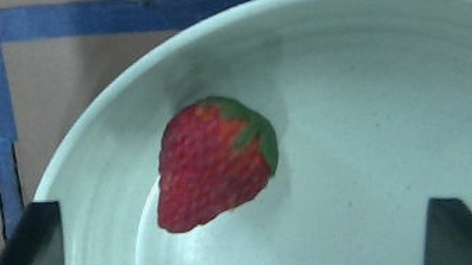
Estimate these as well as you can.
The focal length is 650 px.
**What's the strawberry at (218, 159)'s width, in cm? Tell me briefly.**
In reality, the strawberry at (218, 159) is 3.3 centimeters wide.

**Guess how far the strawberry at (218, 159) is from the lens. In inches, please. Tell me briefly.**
The strawberry at (218, 159) is at a depth of 7.0 inches.

